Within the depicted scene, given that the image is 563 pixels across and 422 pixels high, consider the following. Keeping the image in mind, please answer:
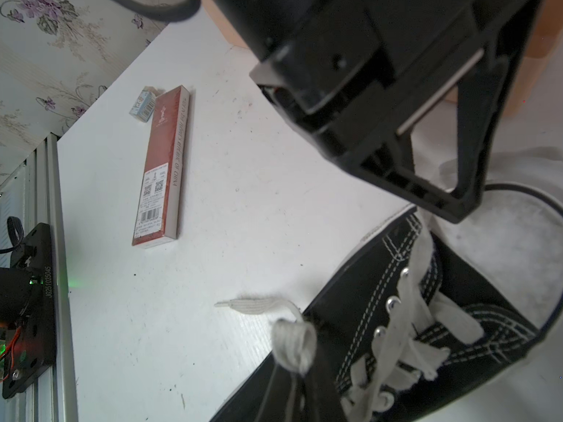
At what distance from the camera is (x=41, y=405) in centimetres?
26.6

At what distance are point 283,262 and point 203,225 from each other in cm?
9.8

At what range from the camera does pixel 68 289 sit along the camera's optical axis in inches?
12.27

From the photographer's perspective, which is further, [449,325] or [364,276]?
[364,276]

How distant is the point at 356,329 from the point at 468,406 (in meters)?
0.068

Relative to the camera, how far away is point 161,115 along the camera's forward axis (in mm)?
319

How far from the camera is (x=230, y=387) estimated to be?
184 millimetres

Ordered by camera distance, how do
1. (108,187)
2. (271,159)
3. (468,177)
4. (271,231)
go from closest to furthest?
(468,177)
(271,231)
(271,159)
(108,187)

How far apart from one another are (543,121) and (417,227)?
111 mm

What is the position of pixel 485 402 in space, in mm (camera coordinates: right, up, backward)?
(107, -93, -121)

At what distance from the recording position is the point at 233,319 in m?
0.200

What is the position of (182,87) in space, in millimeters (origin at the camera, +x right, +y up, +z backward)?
(-126, 148, -323)

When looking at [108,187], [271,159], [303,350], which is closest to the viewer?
[303,350]

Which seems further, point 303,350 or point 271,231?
point 271,231

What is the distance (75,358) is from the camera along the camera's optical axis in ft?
0.881

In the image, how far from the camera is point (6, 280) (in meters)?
0.298

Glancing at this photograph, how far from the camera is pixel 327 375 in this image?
67 mm

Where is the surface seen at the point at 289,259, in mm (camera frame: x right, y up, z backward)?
(7, -36, -195)

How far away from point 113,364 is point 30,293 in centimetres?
15.8

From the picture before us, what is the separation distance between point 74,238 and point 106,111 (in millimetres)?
210

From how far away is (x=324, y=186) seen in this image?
0.201m

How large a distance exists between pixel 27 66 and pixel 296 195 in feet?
1.733

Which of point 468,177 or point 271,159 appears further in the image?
point 271,159
